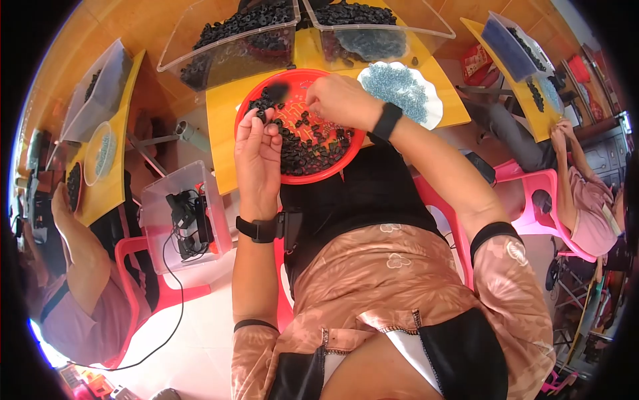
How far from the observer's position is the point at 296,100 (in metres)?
0.375

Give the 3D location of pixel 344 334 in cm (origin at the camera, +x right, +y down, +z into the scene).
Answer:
(2.1, 14.5, 19.5)

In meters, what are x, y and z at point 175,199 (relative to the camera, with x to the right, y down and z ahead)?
(-0.532, -0.015, 0.596)

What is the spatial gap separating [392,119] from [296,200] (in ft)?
0.990

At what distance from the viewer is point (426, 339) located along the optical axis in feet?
0.508

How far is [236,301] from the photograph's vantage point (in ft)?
0.967

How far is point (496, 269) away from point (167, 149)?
1.337 m

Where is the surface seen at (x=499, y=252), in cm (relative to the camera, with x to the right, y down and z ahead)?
(19.8, 5.6, 16.7)

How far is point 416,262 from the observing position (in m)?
0.286

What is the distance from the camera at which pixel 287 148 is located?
0.358m

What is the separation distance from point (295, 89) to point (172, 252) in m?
0.687

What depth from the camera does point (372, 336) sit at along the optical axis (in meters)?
0.202

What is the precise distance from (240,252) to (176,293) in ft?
1.907

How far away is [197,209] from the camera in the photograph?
611 millimetres

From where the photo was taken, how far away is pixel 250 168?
0.252m

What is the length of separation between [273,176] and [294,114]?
160 millimetres

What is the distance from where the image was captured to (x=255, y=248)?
0.298m
